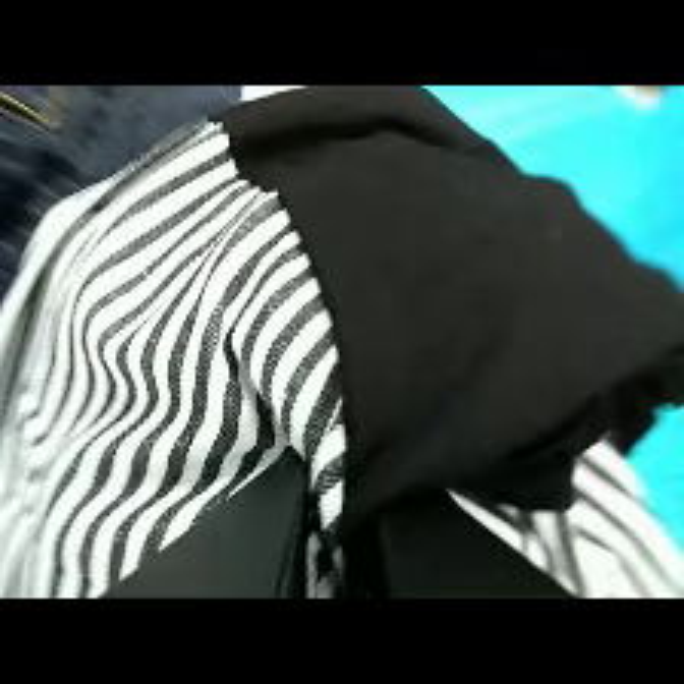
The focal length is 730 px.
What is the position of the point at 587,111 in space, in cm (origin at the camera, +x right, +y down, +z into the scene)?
(29.0, -26.2, 79.3)

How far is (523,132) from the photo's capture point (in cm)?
76.7

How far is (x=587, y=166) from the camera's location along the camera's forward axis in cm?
76.1

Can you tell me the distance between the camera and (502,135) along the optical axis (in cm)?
76.2

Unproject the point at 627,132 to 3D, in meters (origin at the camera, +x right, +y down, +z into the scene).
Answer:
(0.331, -0.237, 0.788)

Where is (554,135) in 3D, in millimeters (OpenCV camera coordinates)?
(247, -229, 771)

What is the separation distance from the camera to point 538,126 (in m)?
0.774

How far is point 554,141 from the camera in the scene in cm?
76.8

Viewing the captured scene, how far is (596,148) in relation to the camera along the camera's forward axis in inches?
30.44

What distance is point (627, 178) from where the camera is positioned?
763 mm

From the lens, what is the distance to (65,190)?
1.498 feet

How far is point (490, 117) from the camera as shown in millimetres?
769

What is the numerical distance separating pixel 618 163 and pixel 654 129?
0.072 metres
